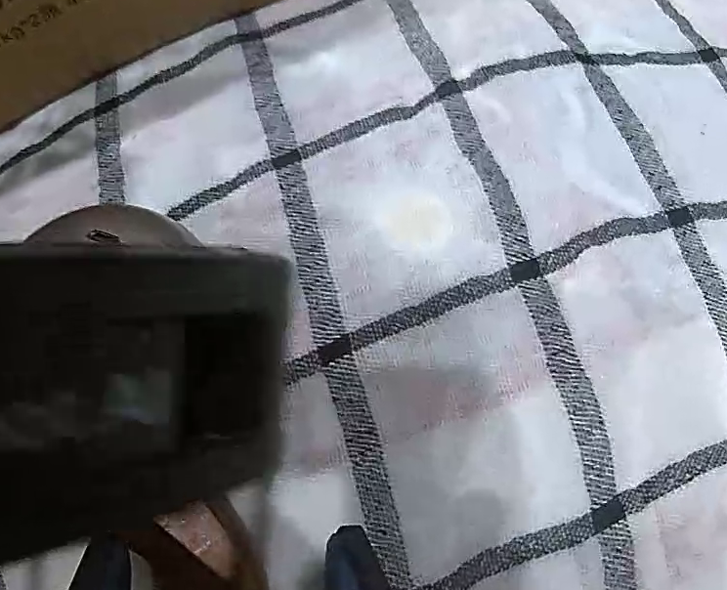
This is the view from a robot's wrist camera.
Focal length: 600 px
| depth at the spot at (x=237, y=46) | 19cm |
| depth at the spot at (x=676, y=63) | 17cm |
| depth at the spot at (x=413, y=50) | 18cm |
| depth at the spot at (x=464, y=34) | 18cm |
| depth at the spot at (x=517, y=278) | 14cm |
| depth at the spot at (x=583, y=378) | 13cm |
